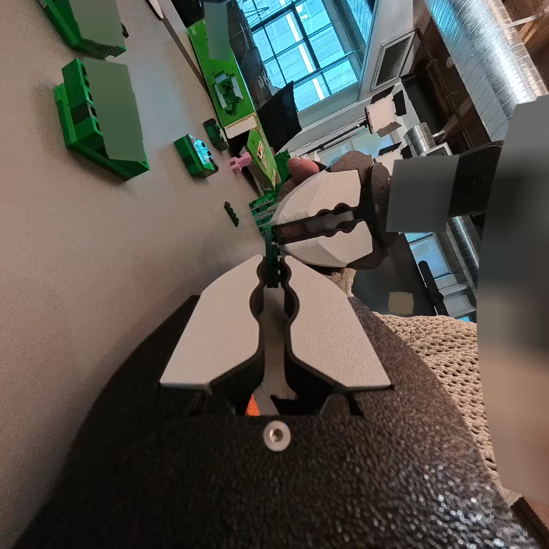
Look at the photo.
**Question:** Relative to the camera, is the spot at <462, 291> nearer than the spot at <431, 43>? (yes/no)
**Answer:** no

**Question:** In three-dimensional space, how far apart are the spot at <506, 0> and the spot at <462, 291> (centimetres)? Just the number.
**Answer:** 345

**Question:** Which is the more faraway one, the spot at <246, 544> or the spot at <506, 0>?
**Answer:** spot at <506, 0>

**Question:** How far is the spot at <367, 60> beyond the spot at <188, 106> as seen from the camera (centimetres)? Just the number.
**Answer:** 295

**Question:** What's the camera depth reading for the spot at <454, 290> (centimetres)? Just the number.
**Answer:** 371

